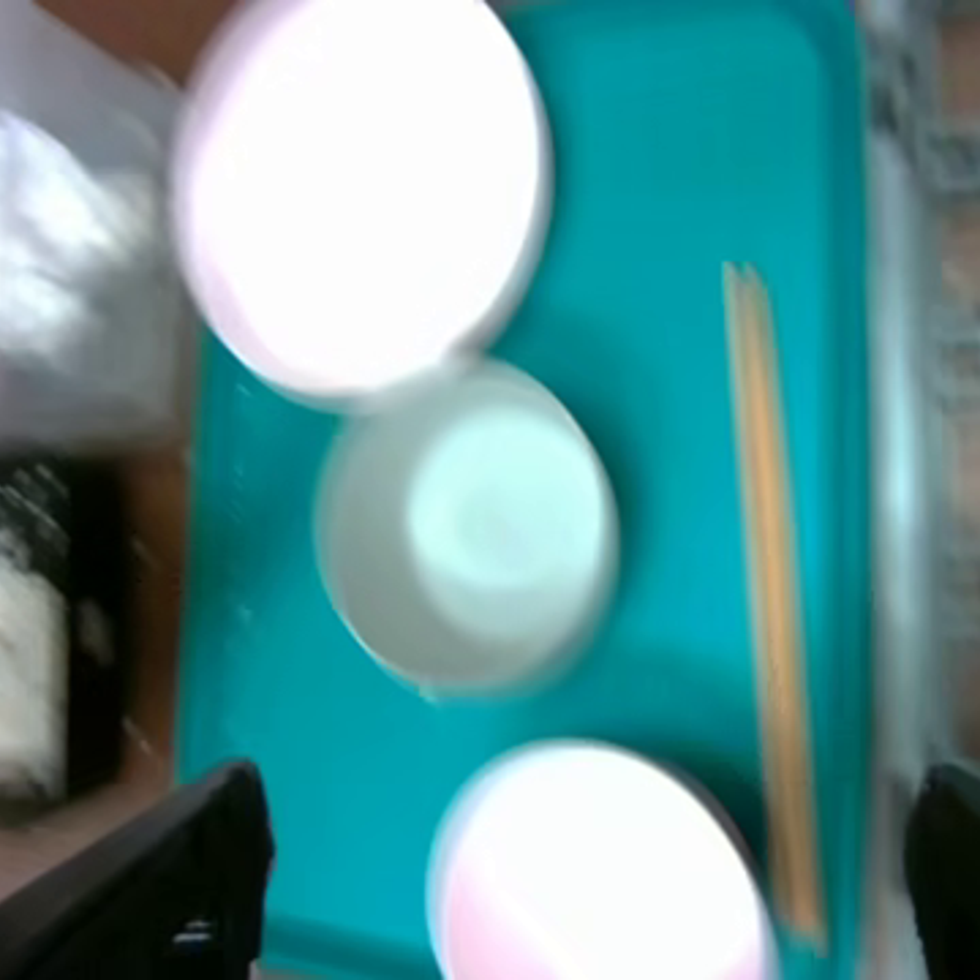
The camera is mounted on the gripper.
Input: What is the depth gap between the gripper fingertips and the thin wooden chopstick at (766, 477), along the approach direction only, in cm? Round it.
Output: Along the gripper's pointing direction, the thin wooden chopstick at (766, 477) lies ahead of the fingertips by 23 centimetres.
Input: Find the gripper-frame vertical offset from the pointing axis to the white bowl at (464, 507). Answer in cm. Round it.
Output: For the arm to point straight at the white bowl at (464, 507), its up/down shift in the gripper's frame is 9 centimetres down.
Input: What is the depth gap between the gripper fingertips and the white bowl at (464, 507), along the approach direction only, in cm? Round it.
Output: Along the gripper's pointing direction, the white bowl at (464, 507) lies ahead of the fingertips by 26 centimetres.
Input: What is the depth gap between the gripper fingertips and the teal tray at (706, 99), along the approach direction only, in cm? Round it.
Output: Along the gripper's pointing direction, the teal tray at (706, 99) lies ahead of the fingertips by 31 centimetres.
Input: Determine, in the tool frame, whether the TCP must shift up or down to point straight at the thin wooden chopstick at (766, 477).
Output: For pointing at the thin wooden chopstick at (766, 477), the required vertical shift in the tool frame is down.
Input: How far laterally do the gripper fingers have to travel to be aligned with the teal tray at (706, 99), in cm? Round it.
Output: I need to move sideways to line up with the teal tray at (706, 99), and the move is 5 centimetres to the right.
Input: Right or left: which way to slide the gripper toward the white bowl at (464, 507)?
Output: To reach the white bowl at (464, 507), the hand has to go left.
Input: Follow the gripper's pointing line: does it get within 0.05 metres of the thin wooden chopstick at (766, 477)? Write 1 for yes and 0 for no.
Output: 0
